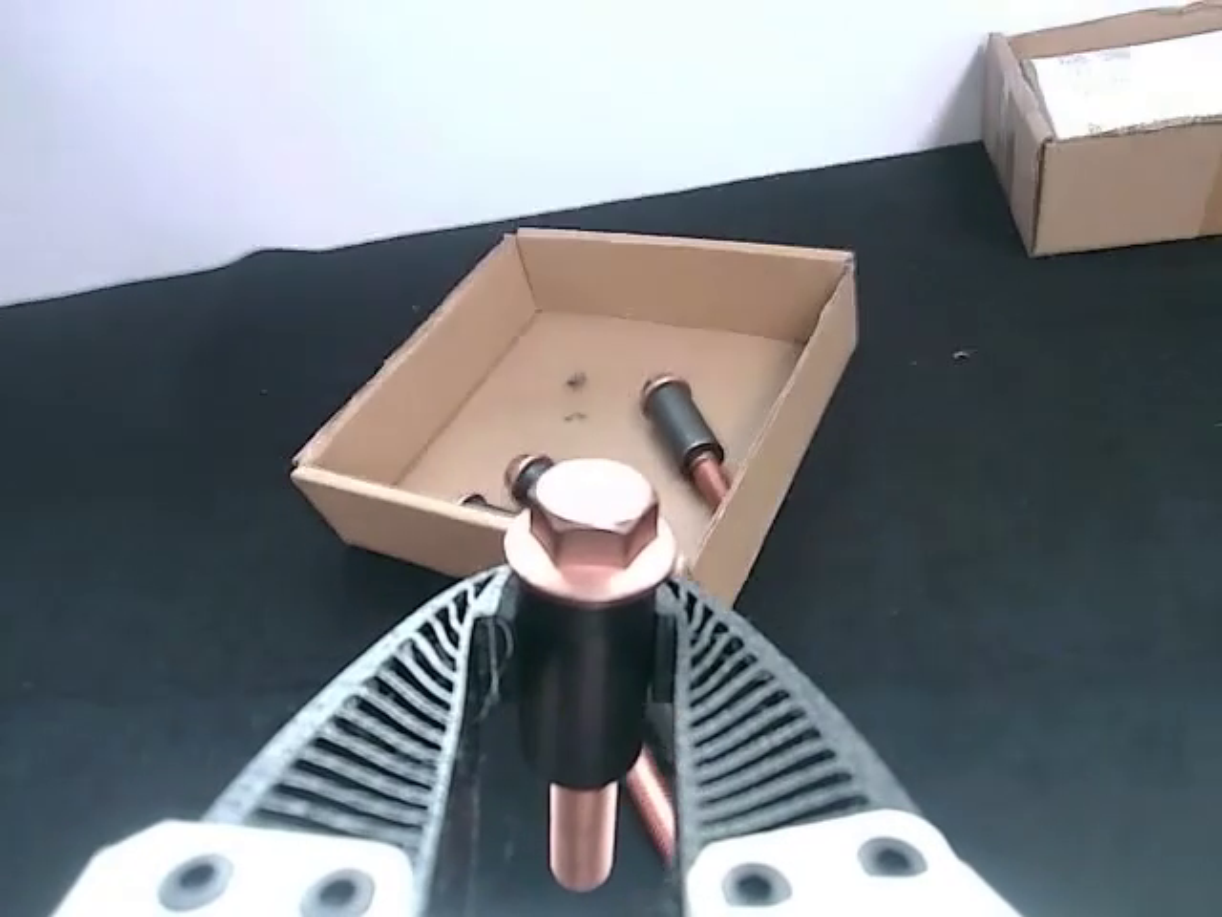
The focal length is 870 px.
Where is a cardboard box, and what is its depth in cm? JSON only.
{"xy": [531, 362], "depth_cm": 38.1}
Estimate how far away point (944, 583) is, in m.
0.26
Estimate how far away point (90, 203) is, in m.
0.52
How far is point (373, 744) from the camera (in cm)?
9.2
